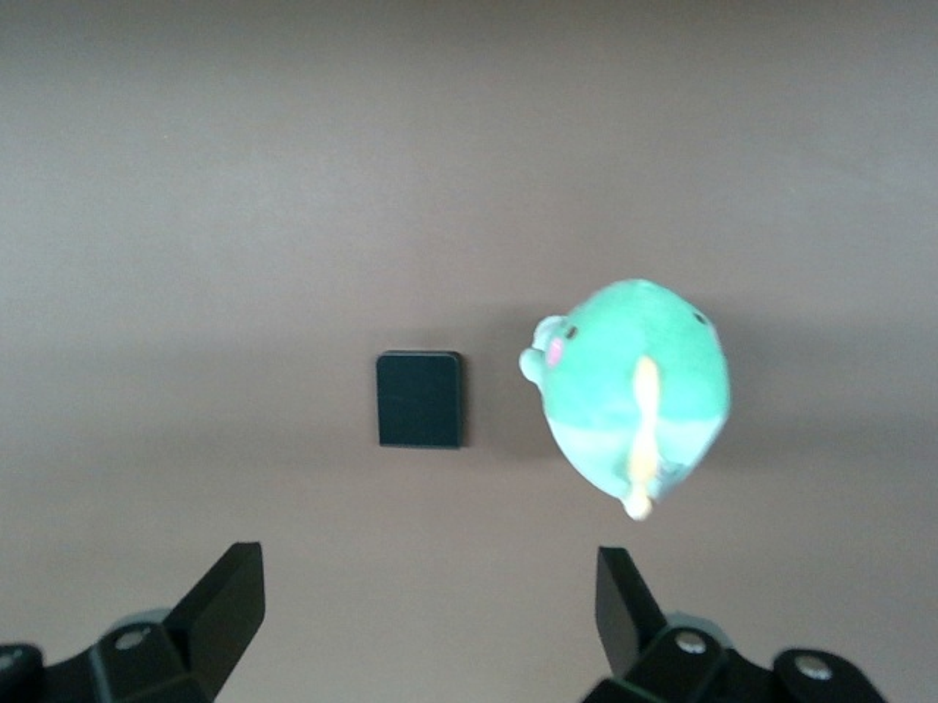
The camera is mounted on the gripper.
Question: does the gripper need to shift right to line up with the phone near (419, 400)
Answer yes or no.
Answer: no

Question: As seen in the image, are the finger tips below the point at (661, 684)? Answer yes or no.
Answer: no

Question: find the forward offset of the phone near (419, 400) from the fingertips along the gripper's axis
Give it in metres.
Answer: 0.323

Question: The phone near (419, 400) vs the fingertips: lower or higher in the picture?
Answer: higher

